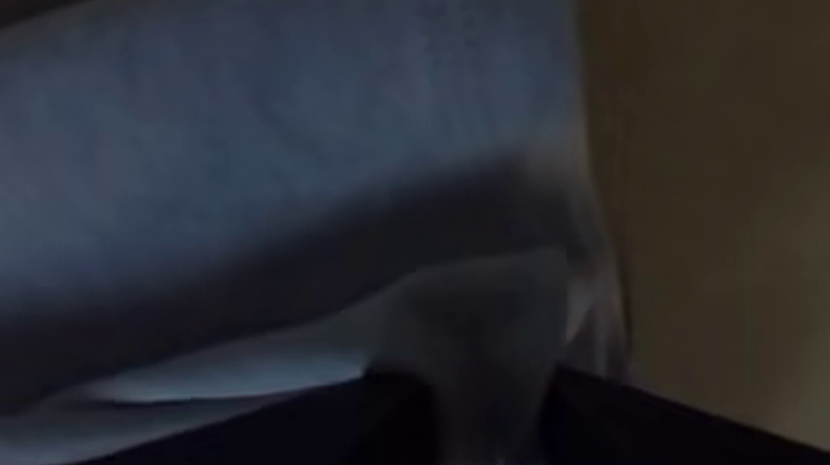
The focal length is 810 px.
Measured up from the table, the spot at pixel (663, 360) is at 0.0 in.
